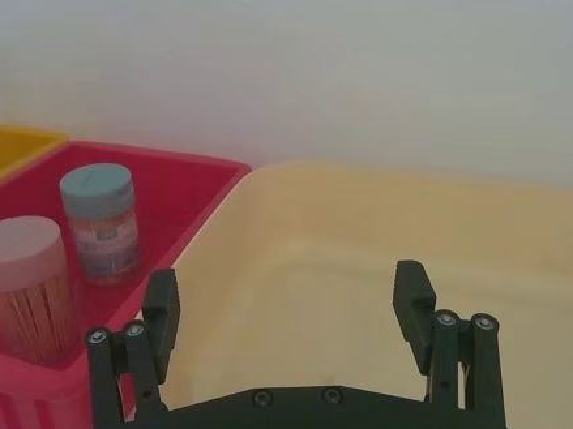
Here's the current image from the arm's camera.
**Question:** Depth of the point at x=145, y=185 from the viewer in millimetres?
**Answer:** 435

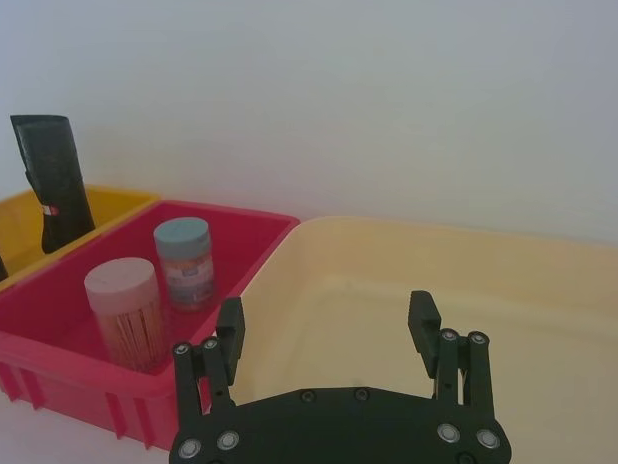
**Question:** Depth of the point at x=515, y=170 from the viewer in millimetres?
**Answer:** 367

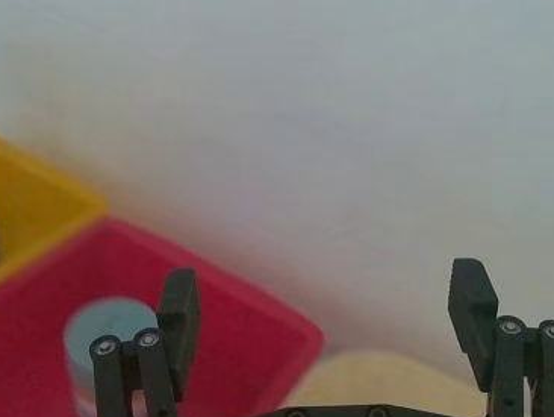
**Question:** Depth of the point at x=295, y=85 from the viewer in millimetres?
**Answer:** 334

